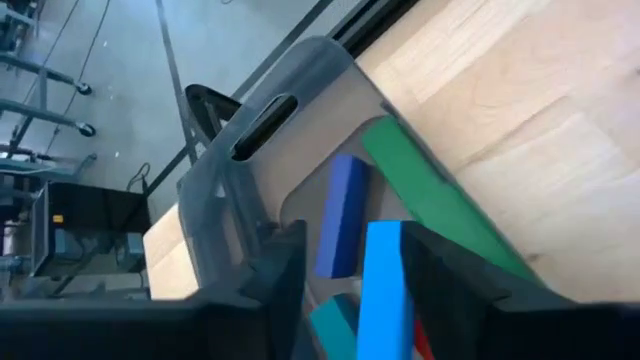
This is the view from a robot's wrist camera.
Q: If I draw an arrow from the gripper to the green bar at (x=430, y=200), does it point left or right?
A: right
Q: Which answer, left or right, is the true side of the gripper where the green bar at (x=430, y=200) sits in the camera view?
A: right
